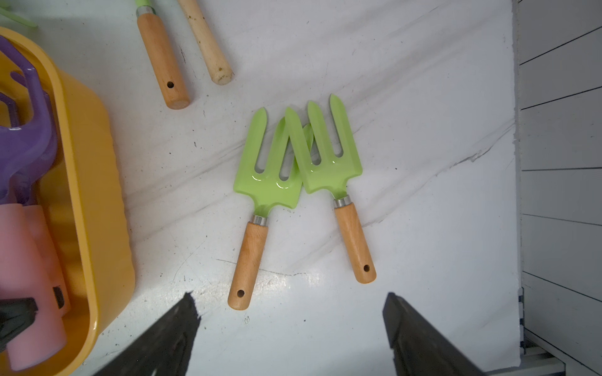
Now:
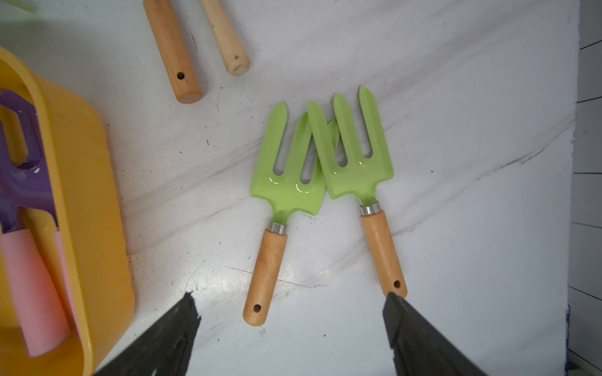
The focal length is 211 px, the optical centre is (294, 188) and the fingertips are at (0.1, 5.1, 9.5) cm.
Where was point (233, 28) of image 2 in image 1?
[217, 44]
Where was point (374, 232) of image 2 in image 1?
[345, 222]
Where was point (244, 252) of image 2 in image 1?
[229, 244]
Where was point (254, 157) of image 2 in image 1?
[237, 157]
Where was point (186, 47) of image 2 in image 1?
[175, 60]
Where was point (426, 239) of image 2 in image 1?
[393, 229]
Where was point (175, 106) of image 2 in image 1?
[165, 112]
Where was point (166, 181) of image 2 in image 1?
[157, 180]
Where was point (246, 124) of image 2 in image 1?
[230, 128]
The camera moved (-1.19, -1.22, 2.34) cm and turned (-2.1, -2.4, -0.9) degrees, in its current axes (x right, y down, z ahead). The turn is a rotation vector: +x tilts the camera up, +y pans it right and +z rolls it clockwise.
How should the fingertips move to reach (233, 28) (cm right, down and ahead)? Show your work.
In image 1: (217, 44)
Lens distortion: small
Corrected for the turn = (217, 44) rotated by (2.1, 2.4, 0.9) degrees = (227, 33)
Parallax in x = 227 − 233 = -6 px, too small to triangulate
Depth ≈ 17.8 cm
Right of the camera ≈ -5.2 cm
Down from the camera ≈ -12.6 cm
Offset = (right, down, depth) − fingertips = (-5.2, -12.6, 17.8) − (0.1, 5.1, 9.5) = (-5.3, -17.7, 8.3) cm
Between the fingers? no
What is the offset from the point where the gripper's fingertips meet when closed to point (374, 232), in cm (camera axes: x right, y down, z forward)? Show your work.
In image 1: (345, 222)
Lens distortion: small
Corrected for the turn = (345, 222) rotated by (2.1, 2.4, 0.9) degrees = (354, 215)
Parallax in x = 354 − 374 = -20 px
Pixels from centre = 354 − 294 = 60 px
Depth = (focal length × move right − pixels from centre × move ahead) / parallax = (211 × (-1.19) − 60 × 2.34) / (-20) = (-251.09 − 140.4) / (-20) = -391.49 / (-20) = 19.6 cm
Right of the camera ≈ 7.5 cm
Down from the camera ≈ 3.9 cm
Offset = (right, down, depth) − fingertips = (7.5, 3.9, 19.6) − (0.1, 5.1, 9.5) = (7.4, -1.2, 10.1) cm
Between the fingers? no
